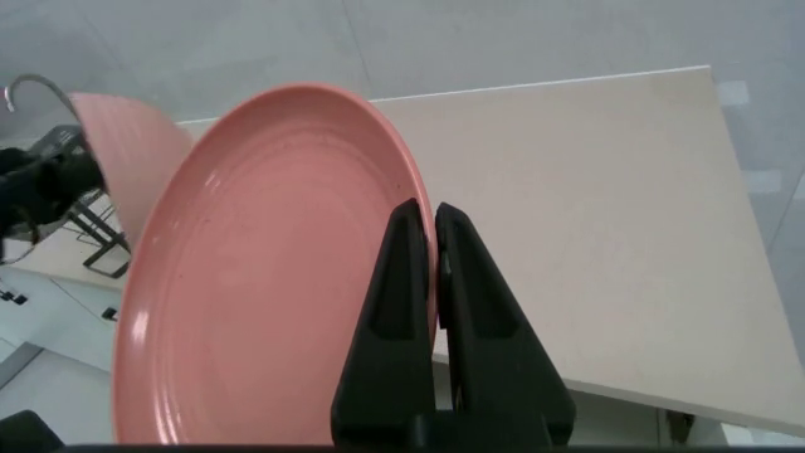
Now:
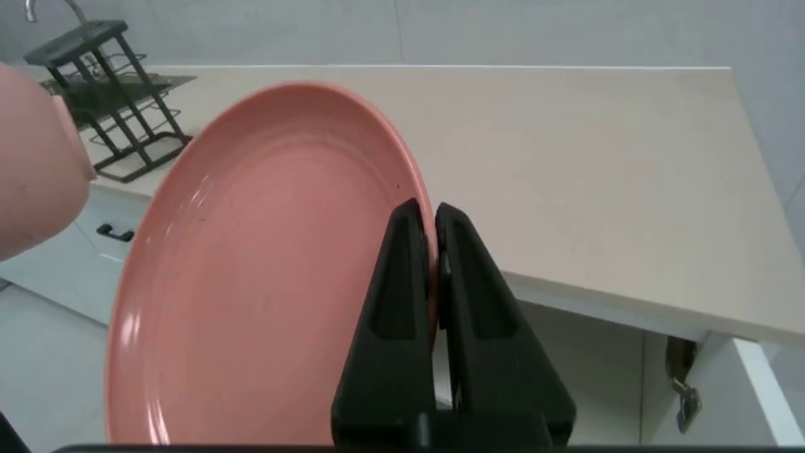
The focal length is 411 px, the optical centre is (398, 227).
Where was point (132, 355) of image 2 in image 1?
moved
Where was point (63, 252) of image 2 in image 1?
[80, 329]
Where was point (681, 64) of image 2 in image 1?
[657, 65]
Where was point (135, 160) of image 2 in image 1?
[120, 251]
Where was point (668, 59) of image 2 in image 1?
[643, 61]
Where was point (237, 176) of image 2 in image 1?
moved
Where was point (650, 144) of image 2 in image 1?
[626, 178]
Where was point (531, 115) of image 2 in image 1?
[502, 152]
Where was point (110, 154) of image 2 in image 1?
[99, 246]
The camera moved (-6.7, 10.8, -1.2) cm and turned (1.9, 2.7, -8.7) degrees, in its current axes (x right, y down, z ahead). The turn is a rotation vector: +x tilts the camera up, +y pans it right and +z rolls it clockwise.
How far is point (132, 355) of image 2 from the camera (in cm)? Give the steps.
Same point in image 1: it moved, so can't triangulate
Depth by eye ≈ 17.4 cm
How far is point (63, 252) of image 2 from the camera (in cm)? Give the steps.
Same point in image 1: (80, 329)
Lens distortion: small
Corrected for the turn = (80, 329) rotated by (-1.9, -2.7, 8.7) degrees = (32, 295)
Shift in y = 295 - 252 = 43 px
Pixels from centre = 295 - 227 = 68 px
Depth = (focal length * move down - pixels from centre * move ahead) / shift = (411 * 10.8 - 68 * (-1.2)) / 43 = (4438.8 - (-81.6)) / 43 = 4520.4 / 43 = 105.1 cm
